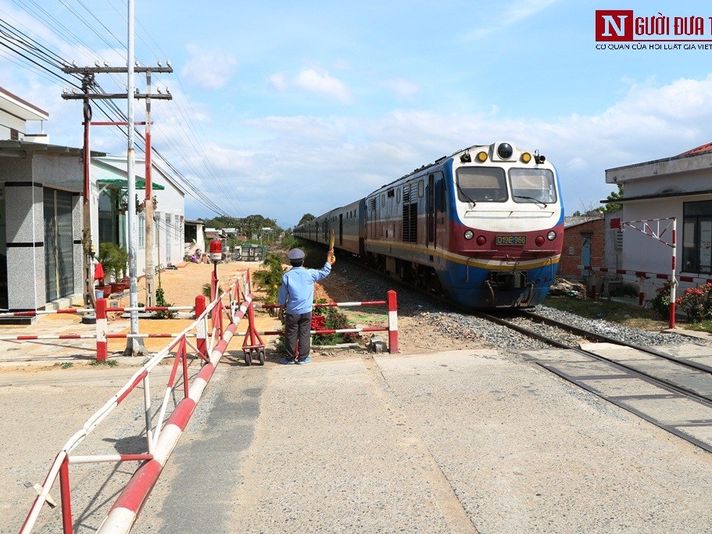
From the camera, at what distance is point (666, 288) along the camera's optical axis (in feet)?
44.9

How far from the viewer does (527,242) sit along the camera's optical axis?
12.2m

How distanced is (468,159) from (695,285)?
6137 mm

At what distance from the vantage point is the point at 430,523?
4010 millimetres

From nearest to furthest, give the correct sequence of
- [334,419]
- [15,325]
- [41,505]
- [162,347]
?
[41,505] < [334,419] < [162,347] < [15,325]

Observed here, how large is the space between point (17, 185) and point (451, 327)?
8955 millimetres

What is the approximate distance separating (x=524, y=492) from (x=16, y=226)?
11.7 meters

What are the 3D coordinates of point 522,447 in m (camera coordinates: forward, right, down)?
(5.28, 1.37, 1.49)

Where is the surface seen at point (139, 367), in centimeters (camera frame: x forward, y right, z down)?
(880, -300, 140)

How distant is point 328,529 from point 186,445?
2000 millimetres

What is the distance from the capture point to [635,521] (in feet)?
13.1

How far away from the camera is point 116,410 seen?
6632mm

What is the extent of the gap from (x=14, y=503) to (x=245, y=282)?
35.2 feet

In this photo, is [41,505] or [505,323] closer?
[41,505]

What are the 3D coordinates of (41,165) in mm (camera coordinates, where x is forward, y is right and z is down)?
(13182, -6535, -2113)

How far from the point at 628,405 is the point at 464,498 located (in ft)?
9.47

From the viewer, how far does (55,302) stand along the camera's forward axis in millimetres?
14429

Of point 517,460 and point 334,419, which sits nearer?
point 517,460

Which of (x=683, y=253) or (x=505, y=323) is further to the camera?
(x=683, y=253)

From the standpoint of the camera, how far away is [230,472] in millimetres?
4867

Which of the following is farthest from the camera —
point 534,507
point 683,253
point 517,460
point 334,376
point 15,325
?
point 683,253

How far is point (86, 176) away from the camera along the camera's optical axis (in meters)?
14.5

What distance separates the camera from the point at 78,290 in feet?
52.9
